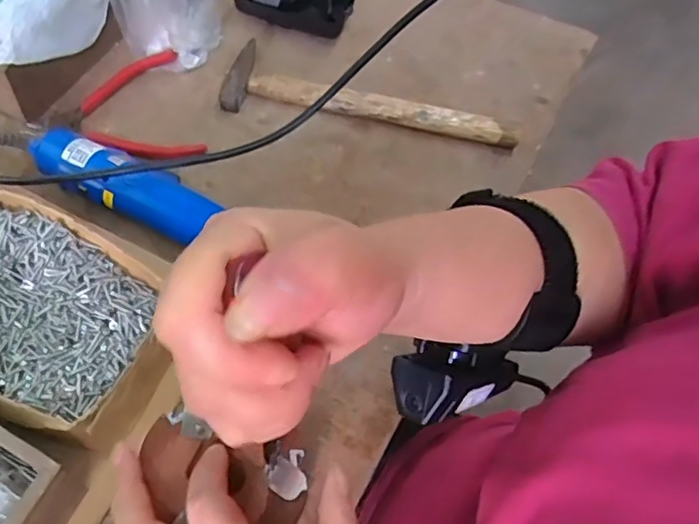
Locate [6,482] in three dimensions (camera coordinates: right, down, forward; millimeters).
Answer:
(-181, 116, 277)

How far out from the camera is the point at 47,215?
14.16 inches

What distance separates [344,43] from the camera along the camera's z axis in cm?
57.7

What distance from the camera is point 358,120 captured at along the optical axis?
0.516m

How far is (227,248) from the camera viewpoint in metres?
0.163

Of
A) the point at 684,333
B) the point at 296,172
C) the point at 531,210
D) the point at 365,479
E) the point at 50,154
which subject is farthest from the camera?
the point at 296,172

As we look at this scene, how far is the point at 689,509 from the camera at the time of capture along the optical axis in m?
0.198

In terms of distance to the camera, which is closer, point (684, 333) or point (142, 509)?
point (142, 509)

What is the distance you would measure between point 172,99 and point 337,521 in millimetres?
393

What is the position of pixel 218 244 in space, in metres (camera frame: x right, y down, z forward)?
(-0.038, -0.005, 0.162)

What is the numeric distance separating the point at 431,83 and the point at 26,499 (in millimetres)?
472

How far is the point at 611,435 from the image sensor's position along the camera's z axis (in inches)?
8.95

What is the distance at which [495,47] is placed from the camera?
0.595m

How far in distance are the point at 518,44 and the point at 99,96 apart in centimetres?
38.7

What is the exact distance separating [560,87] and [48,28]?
425 millimetres

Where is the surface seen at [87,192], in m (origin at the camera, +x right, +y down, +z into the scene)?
(-0.198, -0.053, 0.414)

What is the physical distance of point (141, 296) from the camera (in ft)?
1.149

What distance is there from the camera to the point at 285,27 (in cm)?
56.5

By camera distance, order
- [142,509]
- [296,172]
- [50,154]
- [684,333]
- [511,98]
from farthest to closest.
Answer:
[511,98] → [296,172] → [50,154] → [684,333] → [142,509]

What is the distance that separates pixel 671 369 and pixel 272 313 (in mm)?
165

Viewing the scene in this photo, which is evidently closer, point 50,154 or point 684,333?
point 684,333

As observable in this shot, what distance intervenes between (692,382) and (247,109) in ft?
1.294
